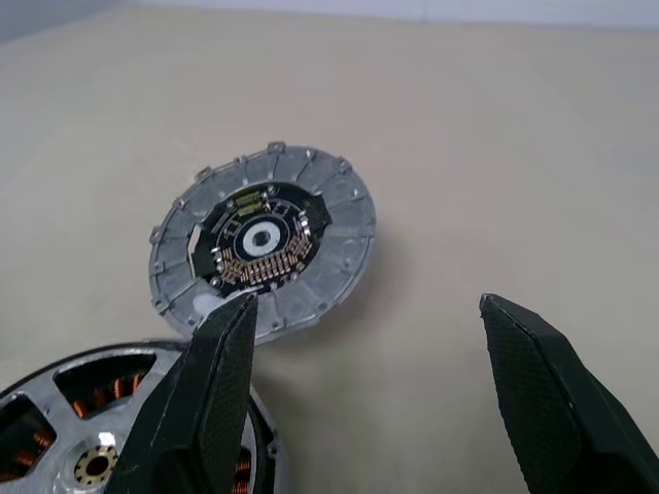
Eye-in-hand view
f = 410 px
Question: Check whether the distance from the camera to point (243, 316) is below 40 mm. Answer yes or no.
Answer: No

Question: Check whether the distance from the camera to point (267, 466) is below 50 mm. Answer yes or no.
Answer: No

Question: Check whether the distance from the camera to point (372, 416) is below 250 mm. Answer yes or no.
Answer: Yes

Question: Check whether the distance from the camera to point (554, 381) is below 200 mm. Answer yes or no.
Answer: Yes

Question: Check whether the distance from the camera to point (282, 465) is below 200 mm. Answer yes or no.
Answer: Yes

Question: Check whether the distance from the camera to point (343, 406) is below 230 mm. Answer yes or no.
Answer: Yes

